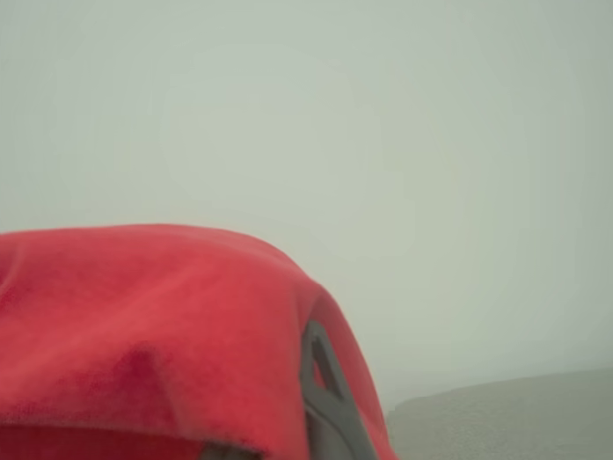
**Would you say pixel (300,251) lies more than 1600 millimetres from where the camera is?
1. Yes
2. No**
2

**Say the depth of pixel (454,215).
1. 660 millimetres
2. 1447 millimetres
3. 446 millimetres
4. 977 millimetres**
1

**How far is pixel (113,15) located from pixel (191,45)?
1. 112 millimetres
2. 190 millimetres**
1

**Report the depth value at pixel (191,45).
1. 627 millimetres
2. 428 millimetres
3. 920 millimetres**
1

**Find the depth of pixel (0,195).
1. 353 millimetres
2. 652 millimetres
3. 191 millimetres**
2

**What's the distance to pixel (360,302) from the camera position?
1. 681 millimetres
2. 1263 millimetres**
1

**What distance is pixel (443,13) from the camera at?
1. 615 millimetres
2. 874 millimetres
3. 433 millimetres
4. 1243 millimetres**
1

